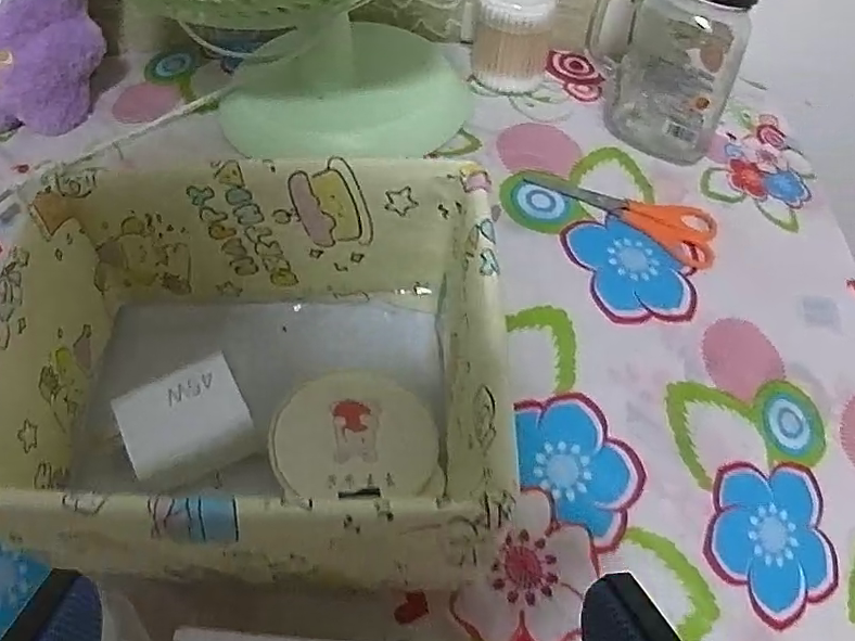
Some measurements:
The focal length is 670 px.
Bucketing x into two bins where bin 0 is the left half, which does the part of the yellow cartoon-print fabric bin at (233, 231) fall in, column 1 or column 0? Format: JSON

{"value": "column 0"}

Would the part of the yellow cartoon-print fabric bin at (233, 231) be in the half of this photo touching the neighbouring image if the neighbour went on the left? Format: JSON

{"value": "yes"}

